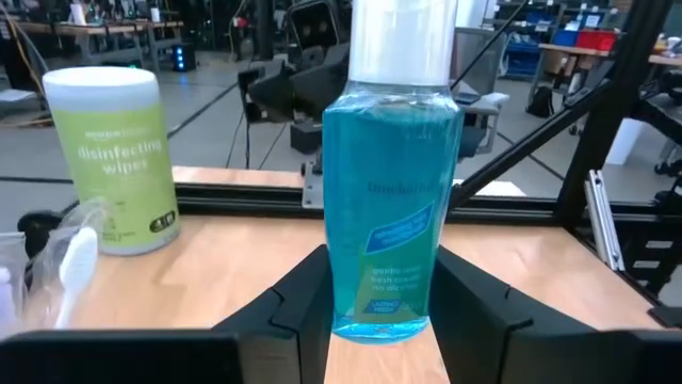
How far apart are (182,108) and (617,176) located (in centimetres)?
440.5

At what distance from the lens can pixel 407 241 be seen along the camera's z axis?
0.081 metres

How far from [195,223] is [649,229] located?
74.1 centimetres

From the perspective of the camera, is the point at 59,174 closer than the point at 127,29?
Yes

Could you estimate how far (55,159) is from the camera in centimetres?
252.7

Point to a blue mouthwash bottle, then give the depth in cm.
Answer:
(393, 203), 7.7 cm

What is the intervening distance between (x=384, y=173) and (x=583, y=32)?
16.394 feet

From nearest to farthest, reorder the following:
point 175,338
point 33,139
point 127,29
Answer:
point 175,338
point 33,139
point 127,29

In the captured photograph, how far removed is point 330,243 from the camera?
88 mm

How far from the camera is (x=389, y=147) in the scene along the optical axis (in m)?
0.073

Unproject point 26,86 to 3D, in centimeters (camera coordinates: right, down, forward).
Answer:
(-324.8, -110.8, 349.2)

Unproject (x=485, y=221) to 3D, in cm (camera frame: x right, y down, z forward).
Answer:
(23.0, 4.2, 56.0)

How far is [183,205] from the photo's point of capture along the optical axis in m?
0.516

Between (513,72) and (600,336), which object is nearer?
(600,336)

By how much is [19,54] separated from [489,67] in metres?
4.310

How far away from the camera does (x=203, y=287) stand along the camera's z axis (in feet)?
1.273

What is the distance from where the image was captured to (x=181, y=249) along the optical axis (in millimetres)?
446

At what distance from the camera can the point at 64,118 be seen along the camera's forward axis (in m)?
0.340
